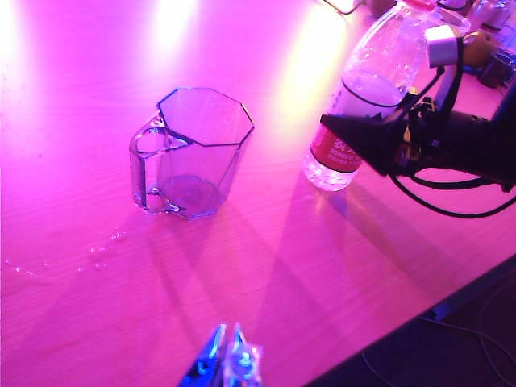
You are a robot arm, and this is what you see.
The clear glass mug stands 10.2 centimetres high.
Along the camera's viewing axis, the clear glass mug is 29.2 centimetres out.
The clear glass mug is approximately 8.8 centimetres in width.
